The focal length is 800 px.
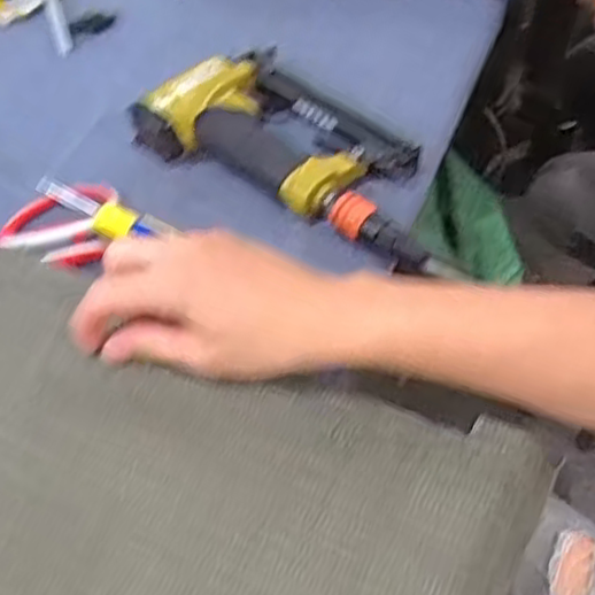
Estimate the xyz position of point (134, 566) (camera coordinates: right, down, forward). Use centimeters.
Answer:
(-8.1, 13.4, 39.6)

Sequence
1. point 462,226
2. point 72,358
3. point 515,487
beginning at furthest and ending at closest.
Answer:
1. point 462,226
2. point 72,358
3. point 515,487

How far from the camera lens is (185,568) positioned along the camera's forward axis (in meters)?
0.395

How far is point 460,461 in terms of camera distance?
0.422 meters

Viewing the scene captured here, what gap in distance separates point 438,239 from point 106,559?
0.524 m

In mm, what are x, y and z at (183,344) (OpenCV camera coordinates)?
(-62, 25, 435)

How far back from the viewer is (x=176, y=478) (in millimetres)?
424

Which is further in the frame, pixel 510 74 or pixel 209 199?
pixel 510 74

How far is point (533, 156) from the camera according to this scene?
1557 mm

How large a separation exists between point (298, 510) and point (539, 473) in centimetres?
13.2

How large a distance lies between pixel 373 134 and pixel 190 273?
0.252m

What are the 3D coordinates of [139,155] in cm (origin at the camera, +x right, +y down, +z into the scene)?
(-13.0, -11.7, 66.2)

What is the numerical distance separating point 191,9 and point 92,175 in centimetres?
21.0

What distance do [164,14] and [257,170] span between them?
238 millimetres

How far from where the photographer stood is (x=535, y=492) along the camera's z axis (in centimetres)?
42.4

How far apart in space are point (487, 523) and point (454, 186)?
1.716ft

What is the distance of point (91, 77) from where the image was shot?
741 mm

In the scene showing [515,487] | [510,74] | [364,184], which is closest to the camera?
[515,487]

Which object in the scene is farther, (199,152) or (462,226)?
(462,226)

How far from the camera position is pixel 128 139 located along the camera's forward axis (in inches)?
26.88

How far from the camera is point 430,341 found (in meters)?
0.413

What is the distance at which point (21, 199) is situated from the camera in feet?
2.155

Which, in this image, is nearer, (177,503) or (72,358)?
(177,503)
